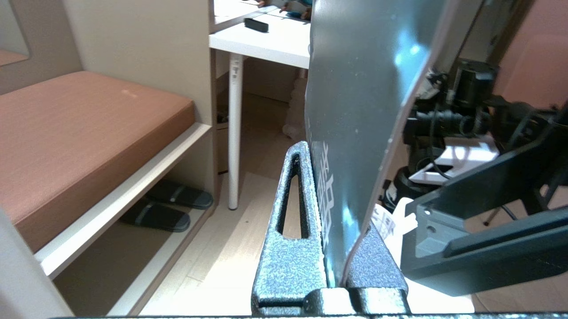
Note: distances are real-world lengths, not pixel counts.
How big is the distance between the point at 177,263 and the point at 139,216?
21.6cm

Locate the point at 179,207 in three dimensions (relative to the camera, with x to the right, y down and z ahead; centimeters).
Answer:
(-39.9, 16.8, 111.2)

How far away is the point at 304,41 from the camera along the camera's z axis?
0.88 meters

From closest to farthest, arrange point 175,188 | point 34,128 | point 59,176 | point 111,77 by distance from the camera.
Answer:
point 59,176 → point 34,128 → point 111,77 → point 175,188

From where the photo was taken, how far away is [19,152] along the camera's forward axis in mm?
613

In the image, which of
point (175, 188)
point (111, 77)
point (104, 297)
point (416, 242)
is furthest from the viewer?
point (175, 188)

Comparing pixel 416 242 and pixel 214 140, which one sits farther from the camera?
pixel 214 140

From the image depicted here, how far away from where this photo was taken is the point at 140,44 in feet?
2.88

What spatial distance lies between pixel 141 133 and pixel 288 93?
1444 mm

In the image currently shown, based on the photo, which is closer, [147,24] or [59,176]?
[59,176]

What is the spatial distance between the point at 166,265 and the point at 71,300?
255 millimetres

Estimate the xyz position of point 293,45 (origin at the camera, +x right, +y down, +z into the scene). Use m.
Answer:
(0.031, -0.341, 0.833)

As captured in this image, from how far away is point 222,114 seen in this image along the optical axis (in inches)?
51.18

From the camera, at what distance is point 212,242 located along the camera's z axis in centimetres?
109.3

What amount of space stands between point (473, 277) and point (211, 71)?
84.2 centimetres

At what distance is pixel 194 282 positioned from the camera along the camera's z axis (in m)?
0.96

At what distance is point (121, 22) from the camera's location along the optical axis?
851 mm

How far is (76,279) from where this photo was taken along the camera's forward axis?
84.5 cm

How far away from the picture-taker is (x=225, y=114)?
4.241 feet

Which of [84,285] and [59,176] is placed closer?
[59,176]

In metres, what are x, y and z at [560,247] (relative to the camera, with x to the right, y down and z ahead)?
(0.161, 0.049, 0.166)

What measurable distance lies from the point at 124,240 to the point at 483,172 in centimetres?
104.8

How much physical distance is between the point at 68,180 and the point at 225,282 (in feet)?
1.97
